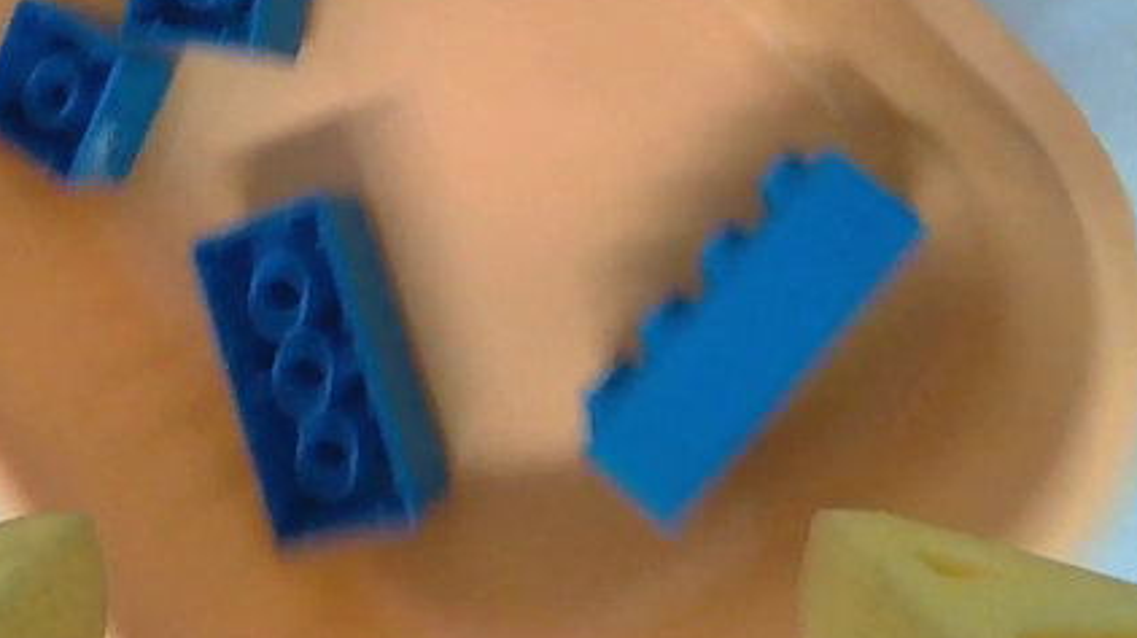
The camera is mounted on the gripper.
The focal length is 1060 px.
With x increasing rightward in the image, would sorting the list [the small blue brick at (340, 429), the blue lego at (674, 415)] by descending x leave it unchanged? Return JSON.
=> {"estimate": "no"}
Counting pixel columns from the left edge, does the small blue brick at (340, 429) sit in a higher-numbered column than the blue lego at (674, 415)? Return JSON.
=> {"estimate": "no"}
